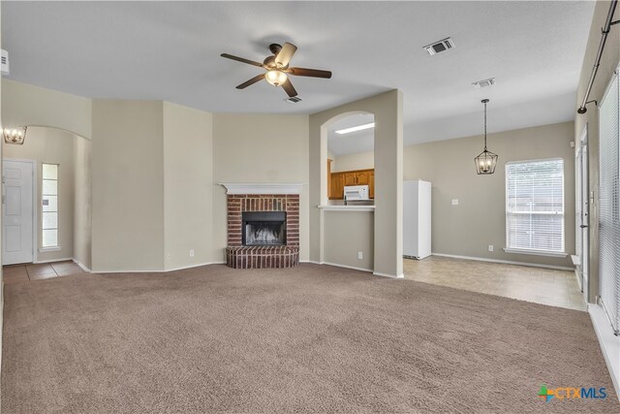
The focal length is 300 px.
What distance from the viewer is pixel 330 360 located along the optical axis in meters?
2.17

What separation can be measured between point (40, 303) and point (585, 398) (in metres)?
5.03

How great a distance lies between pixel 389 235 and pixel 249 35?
10.9 feet

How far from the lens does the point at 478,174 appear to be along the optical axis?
6012 mm

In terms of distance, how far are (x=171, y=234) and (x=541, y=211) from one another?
674 cm

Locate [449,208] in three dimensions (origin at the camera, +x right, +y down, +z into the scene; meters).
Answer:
(3.11, 0.04, 6.64)

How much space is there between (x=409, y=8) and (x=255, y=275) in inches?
156

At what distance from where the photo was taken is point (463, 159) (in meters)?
6.42

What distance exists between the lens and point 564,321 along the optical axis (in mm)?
2883

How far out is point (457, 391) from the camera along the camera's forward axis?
182 centimetres

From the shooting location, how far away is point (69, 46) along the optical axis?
3260 millimetres

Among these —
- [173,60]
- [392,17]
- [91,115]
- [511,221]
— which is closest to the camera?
[392,17]

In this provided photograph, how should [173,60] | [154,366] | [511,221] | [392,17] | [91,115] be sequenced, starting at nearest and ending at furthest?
[154,366] < [392,17] < [173,60] < [91,115] < [511,221]

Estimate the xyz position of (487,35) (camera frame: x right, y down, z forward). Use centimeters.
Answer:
(185, -178, 308)

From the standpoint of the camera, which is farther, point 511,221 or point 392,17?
point 511,221

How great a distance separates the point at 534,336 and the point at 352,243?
3.04 m

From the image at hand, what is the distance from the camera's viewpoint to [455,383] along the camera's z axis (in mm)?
1902

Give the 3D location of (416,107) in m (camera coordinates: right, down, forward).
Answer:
(1.90, -1.79, 5.32)

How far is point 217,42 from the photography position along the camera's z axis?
321cm

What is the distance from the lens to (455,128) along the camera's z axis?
6.18m

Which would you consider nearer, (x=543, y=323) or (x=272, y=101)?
(x=543, y=323)

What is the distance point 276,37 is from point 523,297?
13.8 ft

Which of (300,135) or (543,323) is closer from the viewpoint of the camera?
(543,323)
